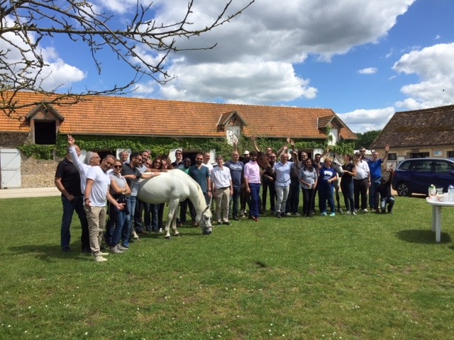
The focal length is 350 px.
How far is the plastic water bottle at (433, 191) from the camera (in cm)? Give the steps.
Endpoints: (431, 184), (431, 198)
Real size ≈ 31.2 cm
Size in the image = 198 - 184 = 14 px
Depth = focal length · real size / size in the image = 350 · 31.2 / 14 = 780.0 cm
